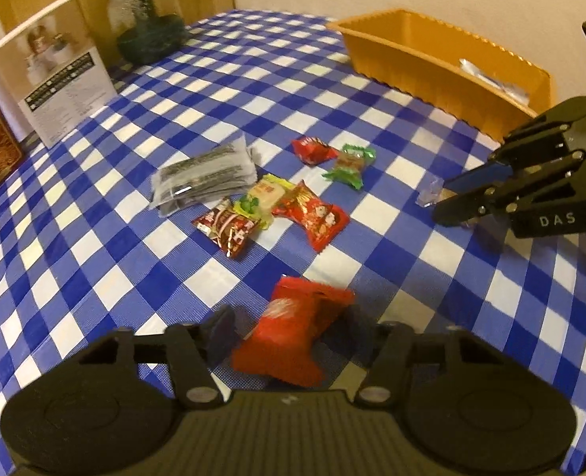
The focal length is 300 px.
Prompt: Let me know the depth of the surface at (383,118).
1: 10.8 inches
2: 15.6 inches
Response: 1

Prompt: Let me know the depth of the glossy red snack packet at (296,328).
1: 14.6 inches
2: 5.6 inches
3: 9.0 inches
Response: 2

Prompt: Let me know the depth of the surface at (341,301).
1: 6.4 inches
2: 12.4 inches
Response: 1

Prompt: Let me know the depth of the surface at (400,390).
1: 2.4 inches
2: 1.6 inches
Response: 1

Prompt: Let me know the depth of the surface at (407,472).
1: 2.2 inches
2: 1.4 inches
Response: 2

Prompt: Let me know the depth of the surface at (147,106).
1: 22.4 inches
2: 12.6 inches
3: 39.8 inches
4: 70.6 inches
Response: 2

